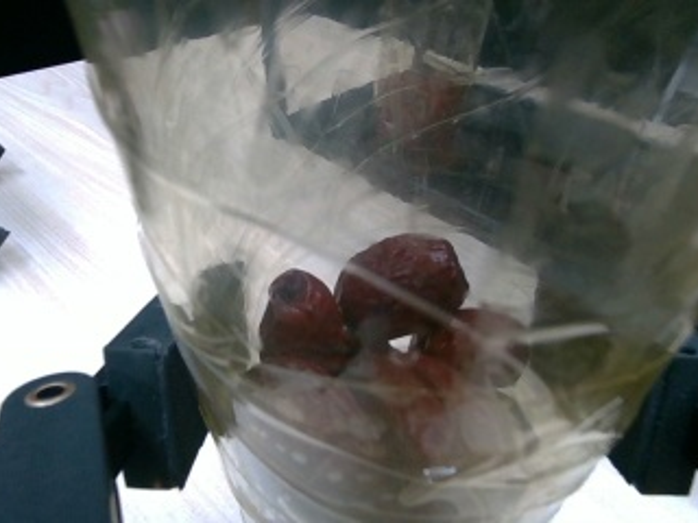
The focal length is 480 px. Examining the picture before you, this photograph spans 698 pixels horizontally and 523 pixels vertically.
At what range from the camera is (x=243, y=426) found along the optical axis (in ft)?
0.221

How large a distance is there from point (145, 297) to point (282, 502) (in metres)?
0.176

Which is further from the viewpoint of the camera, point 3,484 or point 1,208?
point 1,208

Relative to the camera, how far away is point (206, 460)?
166 mm

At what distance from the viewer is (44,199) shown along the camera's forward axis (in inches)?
11.03

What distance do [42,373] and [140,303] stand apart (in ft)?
0.158

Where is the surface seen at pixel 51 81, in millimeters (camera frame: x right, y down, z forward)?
(-261, -158, 410)

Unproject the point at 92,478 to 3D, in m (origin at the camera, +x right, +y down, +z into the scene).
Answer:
(-0.027, 0.023, 0.050)

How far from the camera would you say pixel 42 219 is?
0.265 m

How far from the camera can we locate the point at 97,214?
0.887 ft

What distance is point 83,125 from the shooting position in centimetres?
35.3

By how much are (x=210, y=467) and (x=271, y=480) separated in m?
0.109

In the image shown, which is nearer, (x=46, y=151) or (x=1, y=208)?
(x=1, y=208)

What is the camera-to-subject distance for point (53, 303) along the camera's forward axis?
8.54 inches

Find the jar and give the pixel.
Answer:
[408, 271]

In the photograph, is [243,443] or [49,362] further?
[49,362]

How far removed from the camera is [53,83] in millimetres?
407

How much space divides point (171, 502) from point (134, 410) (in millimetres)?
106
